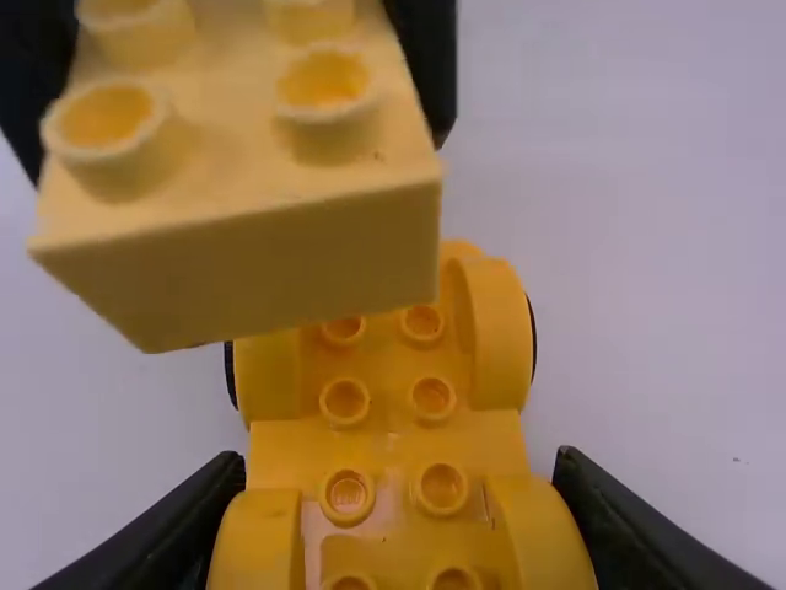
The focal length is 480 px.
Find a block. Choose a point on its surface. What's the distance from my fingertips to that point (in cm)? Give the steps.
Where the fingertips would meet: pixel (397, 477), depth ≈ 9.5 cm
Block: pixel (241, 178), depth ≈ 4.1 cm
Forward = object depth - fingertip depth = 4.1 - 9.5 = -5.4 cm
Right of the fingertips ≈ -1.4 cm
Down from the fingertips ≈ -4.5 cm
Total distance = √(forward² + right² + down²) = √((-5.4)² + (-1.4)² + (-4.5)²) = 7.2 cm
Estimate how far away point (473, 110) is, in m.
0.180
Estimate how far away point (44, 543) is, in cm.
10.2
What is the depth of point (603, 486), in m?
0.074
